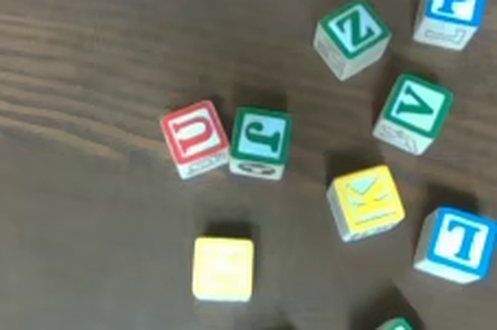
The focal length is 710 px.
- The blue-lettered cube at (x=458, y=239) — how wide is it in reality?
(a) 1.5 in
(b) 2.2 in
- (a)
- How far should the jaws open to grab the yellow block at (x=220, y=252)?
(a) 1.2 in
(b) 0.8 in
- (a)
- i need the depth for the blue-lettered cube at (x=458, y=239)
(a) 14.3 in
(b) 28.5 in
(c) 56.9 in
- (a)
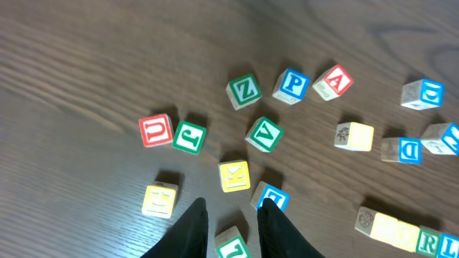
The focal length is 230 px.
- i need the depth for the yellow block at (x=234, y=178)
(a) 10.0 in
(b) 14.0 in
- (a)
